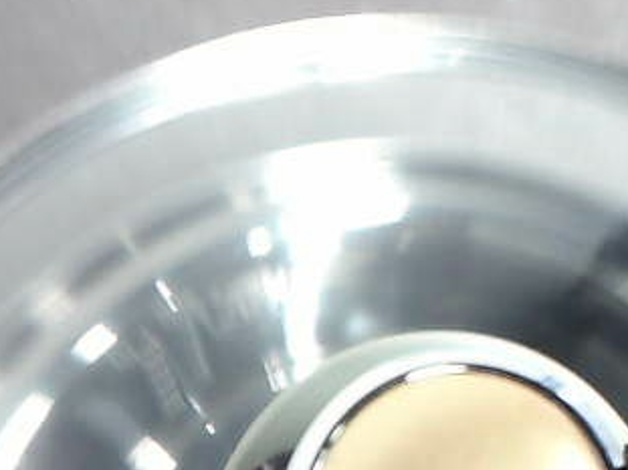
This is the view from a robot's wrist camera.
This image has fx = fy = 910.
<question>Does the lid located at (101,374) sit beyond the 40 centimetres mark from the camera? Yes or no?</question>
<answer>no</answer>
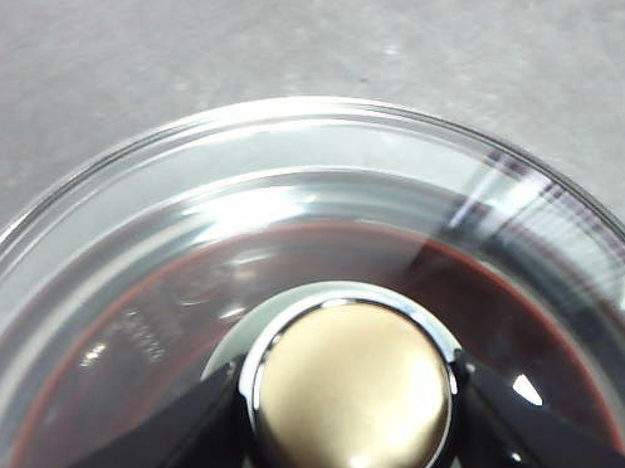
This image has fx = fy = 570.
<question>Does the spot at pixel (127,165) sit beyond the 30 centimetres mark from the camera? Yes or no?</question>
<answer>no</answer>
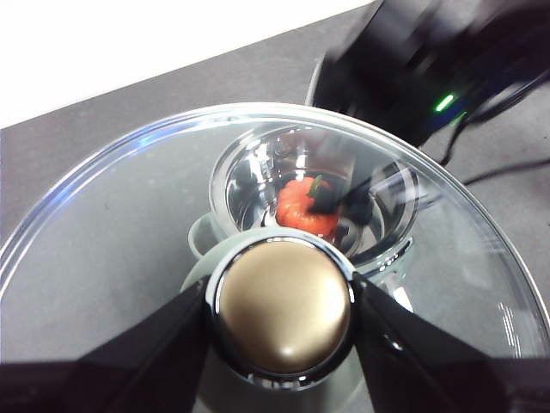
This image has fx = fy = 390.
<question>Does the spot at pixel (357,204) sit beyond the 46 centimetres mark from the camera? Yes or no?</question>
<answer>no</answer>
